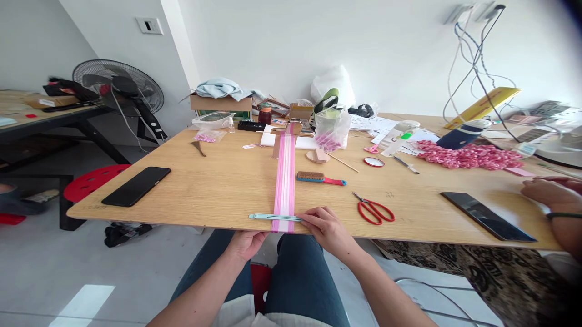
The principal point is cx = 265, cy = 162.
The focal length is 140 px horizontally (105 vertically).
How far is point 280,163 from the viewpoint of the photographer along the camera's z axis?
1.386ft

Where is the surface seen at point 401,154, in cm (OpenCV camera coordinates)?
(61.4, -5.0, 64.5)

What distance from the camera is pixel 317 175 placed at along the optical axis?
442 mm

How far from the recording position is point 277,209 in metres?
0.35

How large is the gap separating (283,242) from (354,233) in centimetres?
33.6

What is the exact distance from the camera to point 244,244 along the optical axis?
0.32 meters

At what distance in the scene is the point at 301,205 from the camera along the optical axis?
386 mm

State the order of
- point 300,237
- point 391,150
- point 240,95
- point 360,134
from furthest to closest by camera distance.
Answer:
point 360,134, point 240,95, point 391,150, point 300,237

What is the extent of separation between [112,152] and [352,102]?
1908 millimetres

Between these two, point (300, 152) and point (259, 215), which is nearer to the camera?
point (259, 215)

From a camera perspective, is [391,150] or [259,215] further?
[391,150]

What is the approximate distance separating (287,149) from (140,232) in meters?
1.20

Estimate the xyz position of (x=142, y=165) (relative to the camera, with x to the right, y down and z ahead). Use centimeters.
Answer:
(-41.4, 1.2, 47.8)

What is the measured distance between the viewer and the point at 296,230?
0.32 meters

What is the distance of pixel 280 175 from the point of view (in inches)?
15.83

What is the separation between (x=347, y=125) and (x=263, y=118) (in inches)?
17.81

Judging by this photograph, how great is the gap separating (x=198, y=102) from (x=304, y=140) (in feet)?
1.95

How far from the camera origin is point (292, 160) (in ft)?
1.40

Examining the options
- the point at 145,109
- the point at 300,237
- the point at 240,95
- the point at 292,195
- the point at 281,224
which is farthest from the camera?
the point at 145,109

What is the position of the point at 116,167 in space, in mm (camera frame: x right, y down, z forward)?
(-1019, 38, 968)

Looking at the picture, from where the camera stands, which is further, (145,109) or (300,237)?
(145,109)

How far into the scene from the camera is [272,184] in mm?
436

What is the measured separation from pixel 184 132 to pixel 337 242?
810mm
